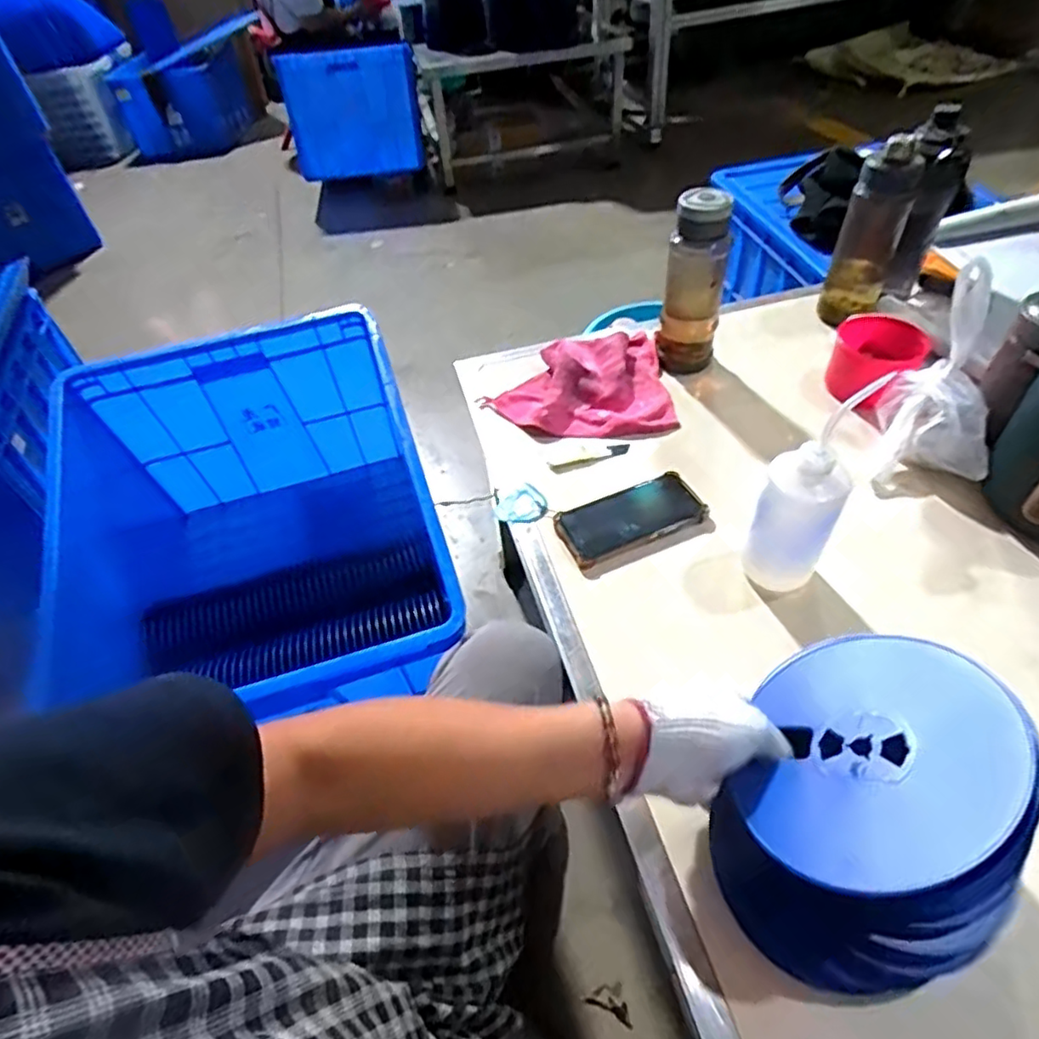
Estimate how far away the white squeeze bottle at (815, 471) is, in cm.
58.2
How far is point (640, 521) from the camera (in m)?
0.712
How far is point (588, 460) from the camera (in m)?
0.793
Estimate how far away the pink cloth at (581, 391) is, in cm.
86.6
